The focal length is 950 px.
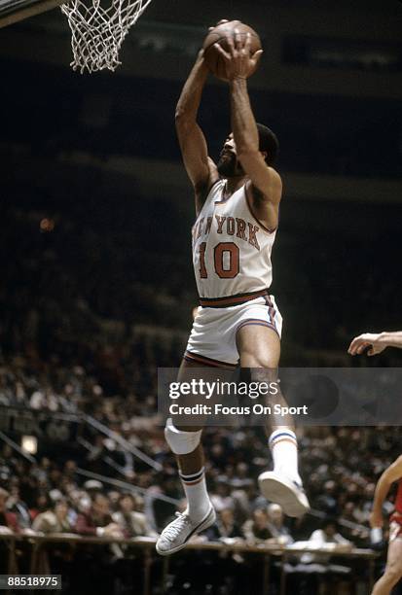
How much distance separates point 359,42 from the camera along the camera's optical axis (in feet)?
56.9

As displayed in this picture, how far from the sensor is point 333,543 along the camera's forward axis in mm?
10453

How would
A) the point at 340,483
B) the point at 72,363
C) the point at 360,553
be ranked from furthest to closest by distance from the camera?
the point at 72,363
the point at 340,483
the point at 360,553

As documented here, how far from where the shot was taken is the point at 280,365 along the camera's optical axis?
15.5 meters

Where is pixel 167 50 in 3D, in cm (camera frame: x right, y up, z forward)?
(-59, 441, 1689)

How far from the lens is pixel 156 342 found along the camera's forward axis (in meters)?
15.7

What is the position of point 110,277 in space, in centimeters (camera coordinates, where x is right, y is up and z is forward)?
(-158, 35, 1658)

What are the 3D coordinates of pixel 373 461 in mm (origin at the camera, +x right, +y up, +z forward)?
(2319, -2207, 12758)

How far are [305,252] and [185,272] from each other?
2.22 metres

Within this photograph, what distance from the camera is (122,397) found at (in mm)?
14445

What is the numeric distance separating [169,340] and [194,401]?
1050 centimetres

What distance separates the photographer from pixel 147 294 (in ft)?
54.4

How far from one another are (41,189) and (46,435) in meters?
5.98

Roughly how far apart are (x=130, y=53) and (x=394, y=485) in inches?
367

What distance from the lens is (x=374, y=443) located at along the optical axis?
43.1ft

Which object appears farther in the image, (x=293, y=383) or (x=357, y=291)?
(x=357, y=291)

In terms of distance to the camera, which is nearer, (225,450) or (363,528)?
(363,528)

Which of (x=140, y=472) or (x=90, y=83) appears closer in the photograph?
(x=140, y=472)

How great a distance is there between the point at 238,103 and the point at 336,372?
1075 cm

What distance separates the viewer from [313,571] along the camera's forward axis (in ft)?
33.1

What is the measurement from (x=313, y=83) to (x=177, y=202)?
3302 mm

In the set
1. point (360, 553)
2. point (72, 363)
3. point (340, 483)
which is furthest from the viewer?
point (72, 363)

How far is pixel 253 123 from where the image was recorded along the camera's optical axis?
489 cm
